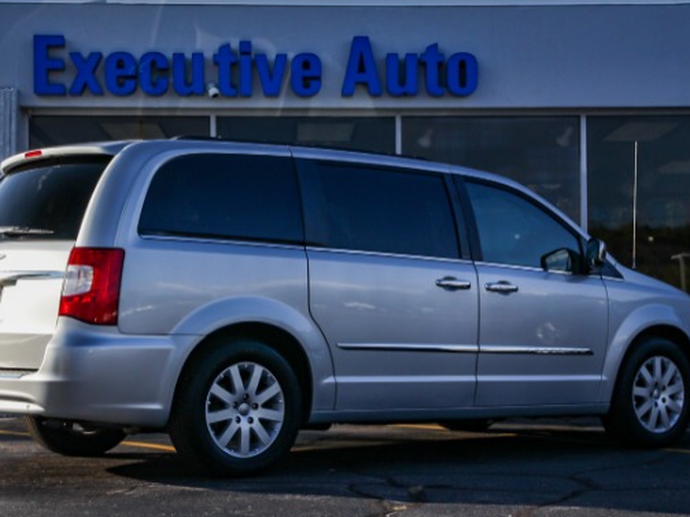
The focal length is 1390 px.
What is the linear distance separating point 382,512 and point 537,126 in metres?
8.40

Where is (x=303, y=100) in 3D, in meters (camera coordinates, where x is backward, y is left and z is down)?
(-13.72, 0.41, -1.56)

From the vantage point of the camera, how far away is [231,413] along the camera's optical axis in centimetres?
724

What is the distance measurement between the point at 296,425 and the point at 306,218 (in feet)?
3.84

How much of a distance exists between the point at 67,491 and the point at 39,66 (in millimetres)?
7391

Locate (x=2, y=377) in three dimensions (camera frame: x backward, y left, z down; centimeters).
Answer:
(-707, 175, 61)

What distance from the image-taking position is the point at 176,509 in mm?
6226

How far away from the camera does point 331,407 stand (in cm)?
776

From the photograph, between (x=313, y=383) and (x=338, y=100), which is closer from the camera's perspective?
(x=313, y=383)

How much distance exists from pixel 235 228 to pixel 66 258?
3.16 ft

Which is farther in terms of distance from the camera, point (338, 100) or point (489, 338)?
point (338, 100)

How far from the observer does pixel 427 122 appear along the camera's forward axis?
14016mm

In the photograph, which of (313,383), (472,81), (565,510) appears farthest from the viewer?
(472,81)

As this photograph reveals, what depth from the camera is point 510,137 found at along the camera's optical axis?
1403cm

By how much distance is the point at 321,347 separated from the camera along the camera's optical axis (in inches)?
302

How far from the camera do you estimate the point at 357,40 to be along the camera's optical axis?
1364 cm

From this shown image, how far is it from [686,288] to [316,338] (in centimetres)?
739

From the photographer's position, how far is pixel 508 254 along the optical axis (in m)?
8.80

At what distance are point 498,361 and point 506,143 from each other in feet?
19.1

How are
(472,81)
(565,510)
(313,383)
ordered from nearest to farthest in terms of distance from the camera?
(565,510) → (313,383) → (472,81)

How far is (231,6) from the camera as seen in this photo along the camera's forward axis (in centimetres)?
1363

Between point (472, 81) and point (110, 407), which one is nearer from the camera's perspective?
point (110, 407)

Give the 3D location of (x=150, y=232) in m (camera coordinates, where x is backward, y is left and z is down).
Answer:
(-7.13, 1.00, -0.13)
